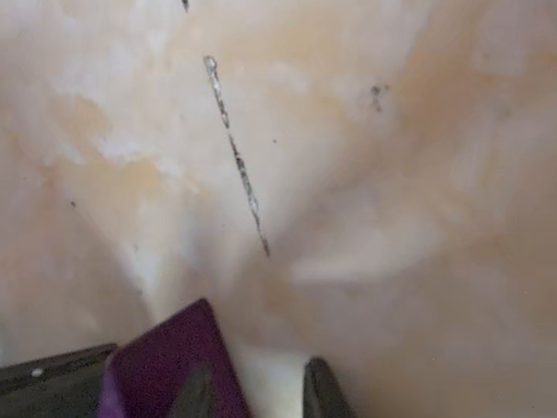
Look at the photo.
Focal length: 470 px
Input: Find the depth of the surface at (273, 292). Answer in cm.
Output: around 10.5cm
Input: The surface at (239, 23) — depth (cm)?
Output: around 9.3cm
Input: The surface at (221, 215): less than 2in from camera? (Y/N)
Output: N
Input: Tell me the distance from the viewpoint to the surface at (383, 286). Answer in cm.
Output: around 9.1cm
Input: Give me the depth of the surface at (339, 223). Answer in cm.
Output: around 9.2cm
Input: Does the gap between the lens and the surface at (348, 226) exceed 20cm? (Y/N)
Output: N
